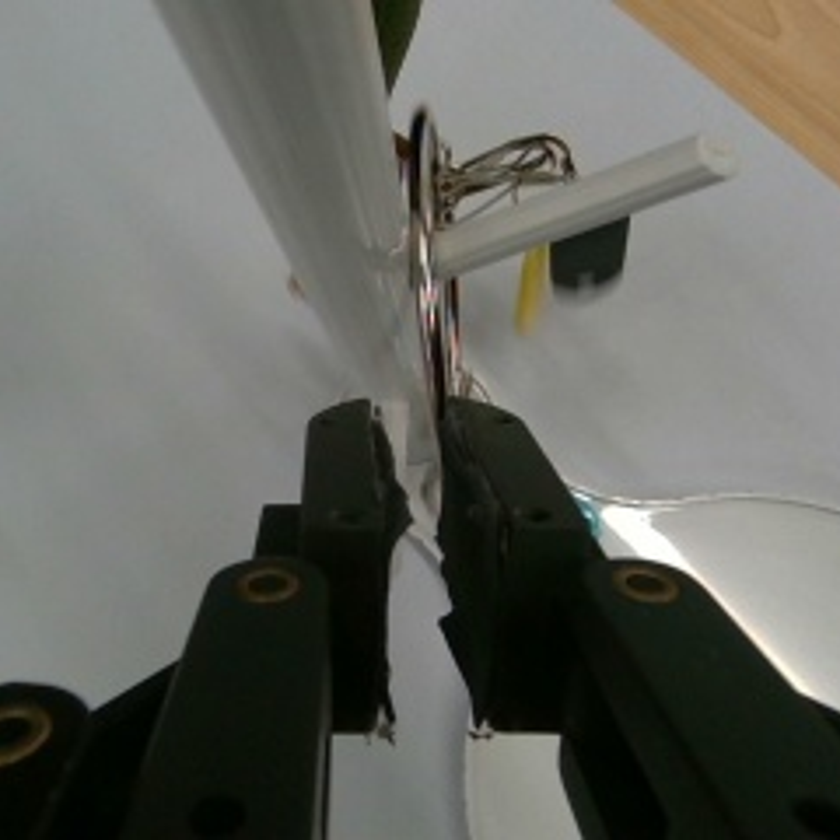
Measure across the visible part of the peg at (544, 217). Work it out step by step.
Actual span ~ 3.9 cm
Opposite edges: (439, 255), (723, 154)
Apparent span = sqrt((723 - 439)**2 + (255 - 154)**2) = 301 px
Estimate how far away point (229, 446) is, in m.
0.277
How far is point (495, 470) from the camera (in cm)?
9.0
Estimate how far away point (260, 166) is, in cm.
8.7
